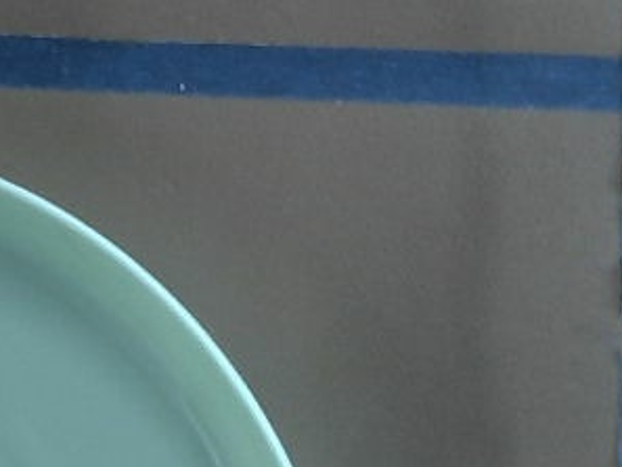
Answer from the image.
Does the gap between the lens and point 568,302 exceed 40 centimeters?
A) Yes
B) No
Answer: B) No
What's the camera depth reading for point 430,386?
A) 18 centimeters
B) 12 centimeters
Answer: A) 18 centimeters
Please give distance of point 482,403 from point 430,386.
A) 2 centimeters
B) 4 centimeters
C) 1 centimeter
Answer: C) 1 centimeter
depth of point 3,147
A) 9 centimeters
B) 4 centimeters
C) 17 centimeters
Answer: C) 17 centimeters
